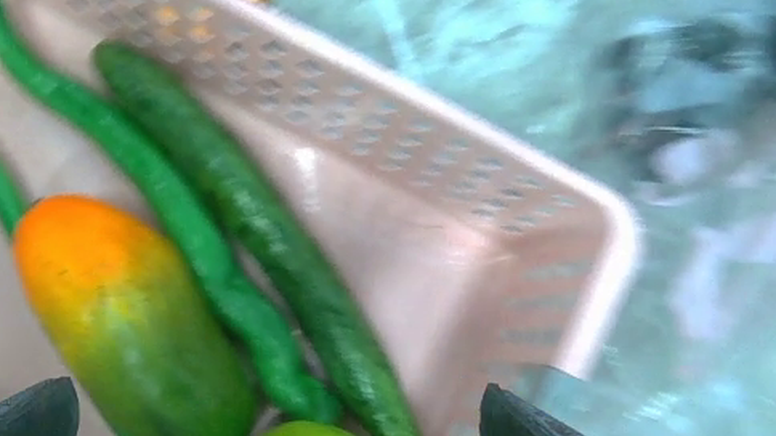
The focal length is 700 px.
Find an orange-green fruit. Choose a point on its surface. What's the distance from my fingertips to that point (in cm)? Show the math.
Where the fingertips would meet: at (277, 400), depth: about 14.9 cm
Orange-green fruit: at (116, 298), depth: about 24.8 cm
Ahead = object depth - fingertip depth = 24.8 - 14.9 = 9.9 cm
Right of the fingertips: about -6.2 cm
Down from the fingertips: about -2.4 cm
Distance = sqrt(ahead^2 + right^2 + down^2) = sqrt(9.9^2 + (-6.2)^2 + (-2.4)^2) = 11.9 cm
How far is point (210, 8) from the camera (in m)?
0.247
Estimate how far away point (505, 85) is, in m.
0.328
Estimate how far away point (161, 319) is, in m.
0.253
